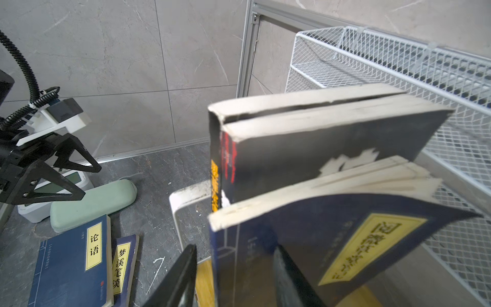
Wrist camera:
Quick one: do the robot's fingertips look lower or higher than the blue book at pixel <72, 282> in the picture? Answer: Higher.
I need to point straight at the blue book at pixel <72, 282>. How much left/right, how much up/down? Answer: Left: 12.3 inches; down: 10.7 inches.
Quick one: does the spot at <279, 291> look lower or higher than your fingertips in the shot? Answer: Lower.
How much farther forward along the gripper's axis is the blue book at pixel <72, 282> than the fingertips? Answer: 5.3 inches.
